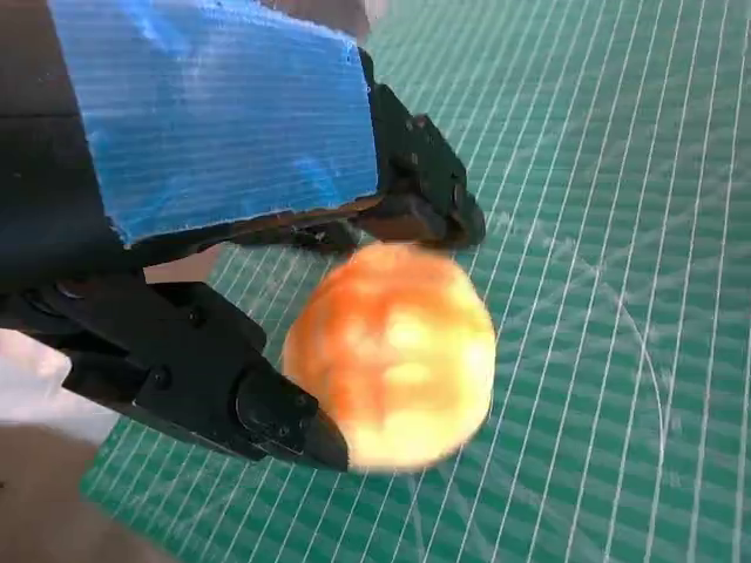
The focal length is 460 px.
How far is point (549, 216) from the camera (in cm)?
19.5
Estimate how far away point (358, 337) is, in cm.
14.2
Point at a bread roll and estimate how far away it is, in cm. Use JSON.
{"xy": [392, 353], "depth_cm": 13.8}
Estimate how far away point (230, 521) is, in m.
0.172
